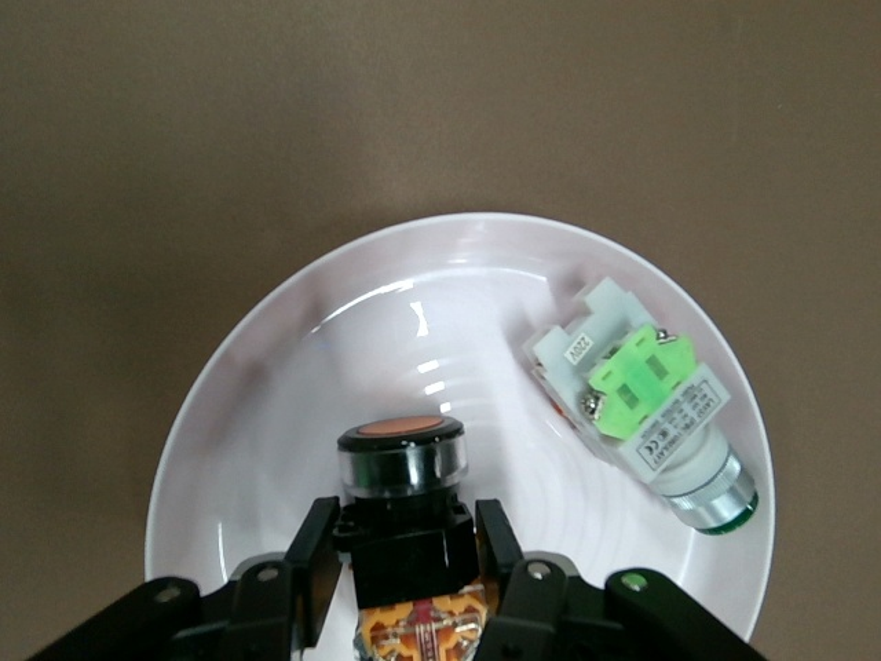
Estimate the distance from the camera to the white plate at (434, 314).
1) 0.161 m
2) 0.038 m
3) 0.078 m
1)
